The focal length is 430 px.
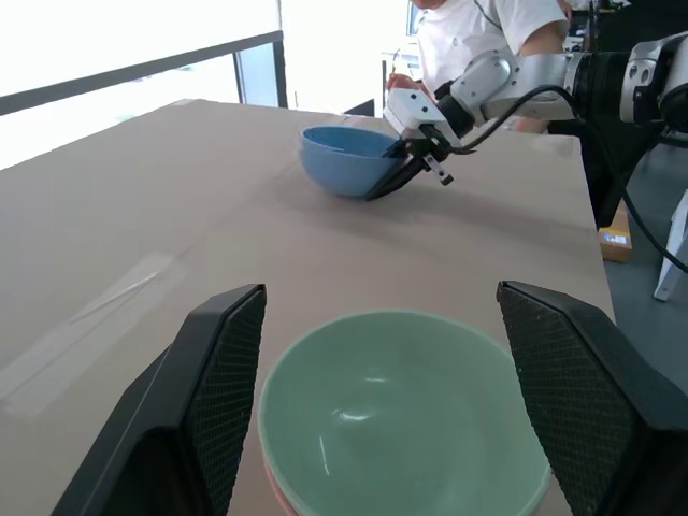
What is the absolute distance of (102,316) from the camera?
0.349 m

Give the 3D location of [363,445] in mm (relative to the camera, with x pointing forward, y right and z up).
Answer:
(238, 11, -105)

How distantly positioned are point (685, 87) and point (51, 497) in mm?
517

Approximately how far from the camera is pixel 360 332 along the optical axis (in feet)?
0.822

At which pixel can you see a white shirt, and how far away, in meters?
(485,32), 0.970 meters

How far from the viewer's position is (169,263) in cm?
40.9

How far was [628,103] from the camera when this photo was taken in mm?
365

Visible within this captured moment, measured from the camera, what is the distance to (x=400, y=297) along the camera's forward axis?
361mm

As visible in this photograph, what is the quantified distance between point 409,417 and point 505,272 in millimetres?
195

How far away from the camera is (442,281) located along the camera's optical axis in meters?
0.378

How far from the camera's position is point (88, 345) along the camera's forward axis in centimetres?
32.3

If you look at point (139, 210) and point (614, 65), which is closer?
point (614, 65)

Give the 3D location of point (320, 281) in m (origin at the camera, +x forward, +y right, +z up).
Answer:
(0.381, -0.021, -0.019)

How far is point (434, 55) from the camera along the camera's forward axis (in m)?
1.054

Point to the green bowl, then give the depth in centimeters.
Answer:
[400,418], 24.8 centimeters

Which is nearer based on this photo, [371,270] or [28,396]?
[28,396]

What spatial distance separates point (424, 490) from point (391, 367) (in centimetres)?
6.8

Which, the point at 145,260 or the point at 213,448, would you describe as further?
the point at 145,260

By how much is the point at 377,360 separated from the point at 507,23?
0.963 meters
